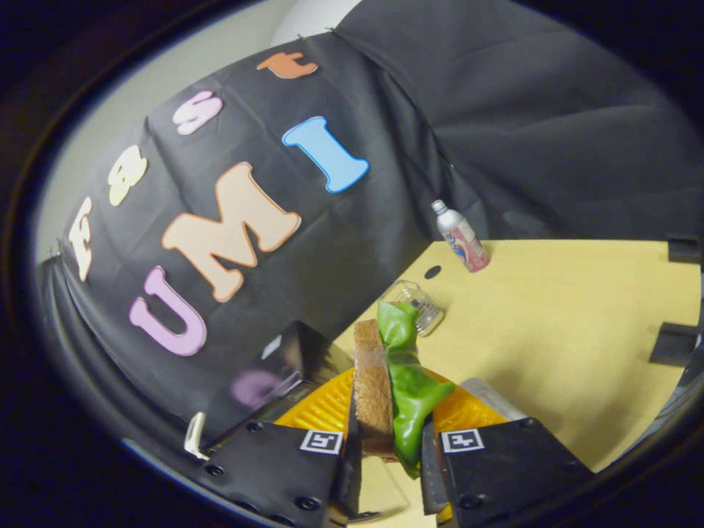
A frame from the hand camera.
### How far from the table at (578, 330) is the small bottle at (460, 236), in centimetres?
About 33.0 cm.

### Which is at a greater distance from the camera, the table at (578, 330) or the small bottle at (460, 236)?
The small bottle.

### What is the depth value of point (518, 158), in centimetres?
About 54.1 cm.

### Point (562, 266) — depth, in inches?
About 12.5 in.

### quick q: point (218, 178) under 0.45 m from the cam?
No.

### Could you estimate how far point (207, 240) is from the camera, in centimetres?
About 61.9 cm.

